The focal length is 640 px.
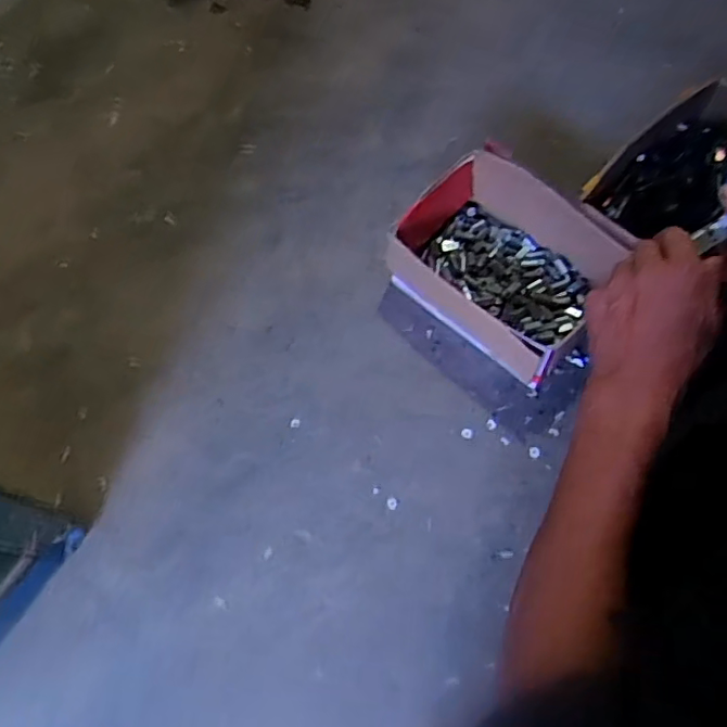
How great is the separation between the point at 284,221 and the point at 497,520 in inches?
30.34

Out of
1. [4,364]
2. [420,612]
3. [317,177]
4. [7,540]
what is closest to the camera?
[7,540]

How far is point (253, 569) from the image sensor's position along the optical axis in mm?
1127

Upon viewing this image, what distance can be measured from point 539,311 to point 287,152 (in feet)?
2.209

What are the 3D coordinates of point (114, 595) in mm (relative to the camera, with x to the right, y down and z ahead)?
(-434, 404, 1114)

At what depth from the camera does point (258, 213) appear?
140.4cm

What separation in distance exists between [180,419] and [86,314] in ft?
1.038

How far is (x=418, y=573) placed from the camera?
1108 millimetres

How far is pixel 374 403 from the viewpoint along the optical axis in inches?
47.60

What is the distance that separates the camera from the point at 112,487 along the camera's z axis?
1.182m

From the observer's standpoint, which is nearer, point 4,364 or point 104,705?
point 104,705

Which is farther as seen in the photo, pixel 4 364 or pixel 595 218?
pixel 4 364

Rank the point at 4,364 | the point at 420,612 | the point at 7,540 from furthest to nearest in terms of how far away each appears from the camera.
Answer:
the point at 4,364 > the point at 420,612 > the point at 7,540

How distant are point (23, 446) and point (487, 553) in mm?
862

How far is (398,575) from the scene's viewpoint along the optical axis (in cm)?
110.8

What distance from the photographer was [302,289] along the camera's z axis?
1.366m

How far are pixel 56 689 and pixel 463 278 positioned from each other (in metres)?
1.013

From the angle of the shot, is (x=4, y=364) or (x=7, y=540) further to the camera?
(x=4, y=364)

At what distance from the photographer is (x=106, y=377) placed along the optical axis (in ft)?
4.078

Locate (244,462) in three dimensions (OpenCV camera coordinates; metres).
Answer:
(-0.225, 0.188, 1.211)

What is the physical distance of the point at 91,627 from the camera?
1.094m

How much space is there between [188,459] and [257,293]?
372mm

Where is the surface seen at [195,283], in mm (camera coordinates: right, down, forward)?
(-349, -166, 1329)
